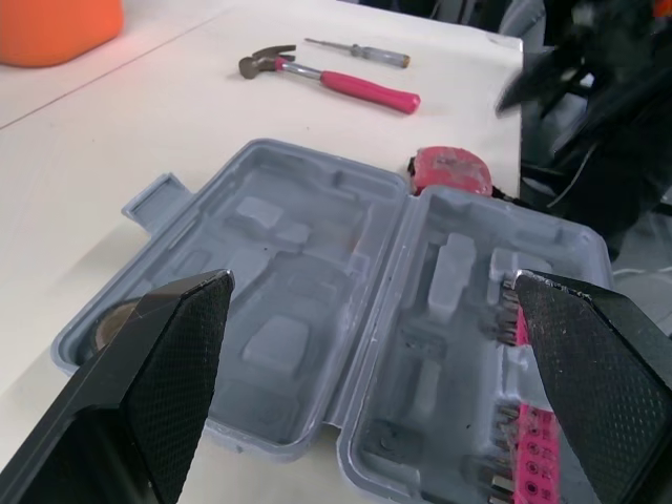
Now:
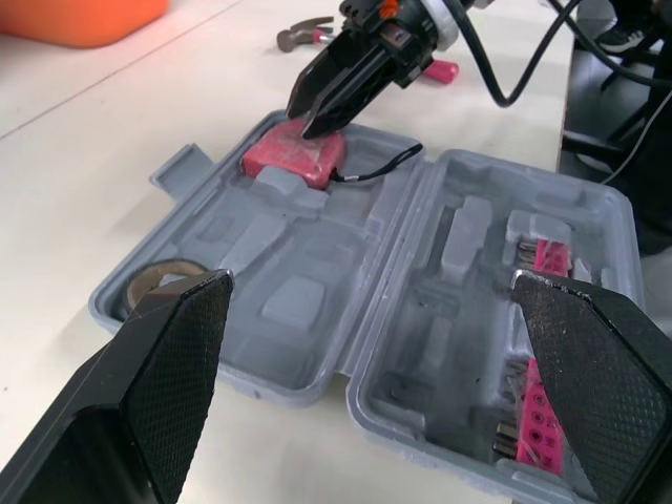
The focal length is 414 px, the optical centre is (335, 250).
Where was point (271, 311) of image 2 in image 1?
[253, 353]
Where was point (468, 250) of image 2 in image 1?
[454, 289]
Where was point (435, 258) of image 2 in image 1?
[421, 297]
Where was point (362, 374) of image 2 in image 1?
[354, 425]
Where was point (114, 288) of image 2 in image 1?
[81, 330]
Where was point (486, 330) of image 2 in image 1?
[474, 372]
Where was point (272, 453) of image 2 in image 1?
out of view
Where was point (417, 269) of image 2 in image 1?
[404, 309]
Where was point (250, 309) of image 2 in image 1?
[231, 352]
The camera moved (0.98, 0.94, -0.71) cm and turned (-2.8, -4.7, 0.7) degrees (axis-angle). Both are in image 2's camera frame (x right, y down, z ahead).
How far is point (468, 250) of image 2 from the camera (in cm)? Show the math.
Match in image 1: (454, 289)
Lens distortion: small
Without the rotation = (454, 289) rotated by (2.8, 4.7, -0.7) degrees = (492, 268)
Parallax in x = 492 - 468 = 24 px
Pixels from centre = 492 - 335 = 157 px
Depth = (focal length × move right - pixels from centre × move ahead) / parallax = (414 × 0.98 - 157 × (-0.71)) / 24 = (405.72 - (-111.47)) / 24 = 517.19 / 24 = 21.5 cm
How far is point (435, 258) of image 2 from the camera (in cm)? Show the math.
Match in image 1: (421, 297)
Lens distortion: small
Without the rotation = (421, 297) rotated by (2.8, 4.7, -0.7) degrees = (457, 276)
Parallax in x = 457 - 435 = 22 px
Pixels from centre = 457 - 335 = 122 px
Depth = (focal length × move right - pixels from centre × move ahead) / parallax = (414 × 0.98 - 122 × (-0.71)) / 22 = (405.72 - (-86.62)) / 22 = 492.34 / 22 = 22.4 cm
